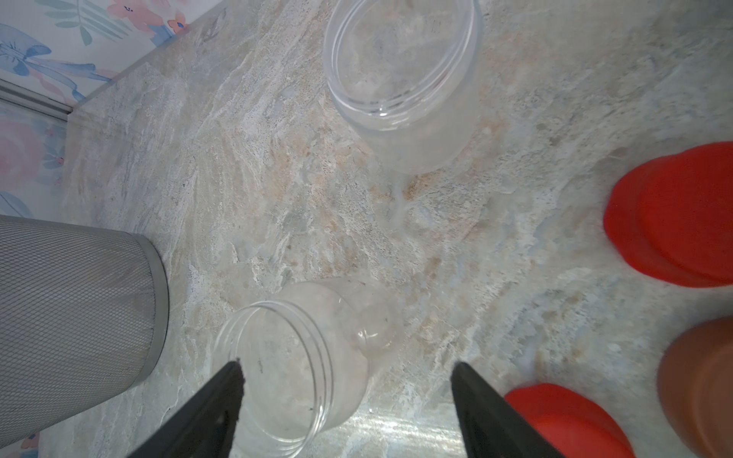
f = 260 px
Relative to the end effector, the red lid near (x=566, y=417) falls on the right.
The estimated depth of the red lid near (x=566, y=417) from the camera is 5.6 inches.
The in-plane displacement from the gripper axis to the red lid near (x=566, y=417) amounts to 4.7 inches right and 2.5 inches down.
